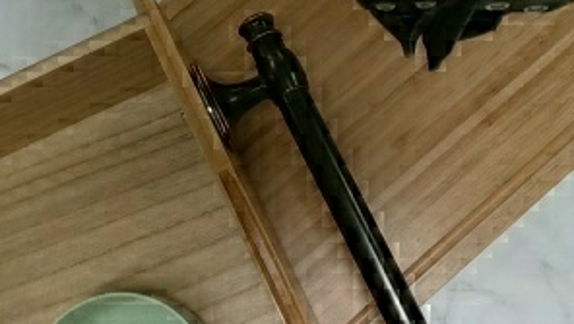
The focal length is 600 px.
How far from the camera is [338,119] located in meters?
0.438

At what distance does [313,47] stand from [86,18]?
0.578ft

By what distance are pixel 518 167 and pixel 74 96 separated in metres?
0.309

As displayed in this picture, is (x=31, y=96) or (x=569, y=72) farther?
(x=569, y=72)

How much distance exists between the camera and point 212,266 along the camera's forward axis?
41.2cm

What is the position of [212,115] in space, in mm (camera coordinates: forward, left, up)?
(348, 43, 27)

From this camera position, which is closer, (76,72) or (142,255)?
(76,72)

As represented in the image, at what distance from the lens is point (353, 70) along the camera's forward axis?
442mm

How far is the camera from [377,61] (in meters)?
0.443

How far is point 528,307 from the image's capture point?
16.70 inches

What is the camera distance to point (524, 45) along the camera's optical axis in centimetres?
43.7

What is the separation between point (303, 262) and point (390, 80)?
148 millimetres

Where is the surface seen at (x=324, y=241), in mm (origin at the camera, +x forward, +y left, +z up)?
(424, -27, -56)

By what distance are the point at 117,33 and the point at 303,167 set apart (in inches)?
6.20

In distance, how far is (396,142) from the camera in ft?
1.419

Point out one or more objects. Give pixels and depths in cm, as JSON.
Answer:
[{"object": "long black bar handle", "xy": [334, 185], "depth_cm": 35.7}]

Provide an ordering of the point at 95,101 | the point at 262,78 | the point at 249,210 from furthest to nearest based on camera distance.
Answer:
the point at 95,101 → the point at 262,78 → the point at 249,210

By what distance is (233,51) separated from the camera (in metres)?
0.445
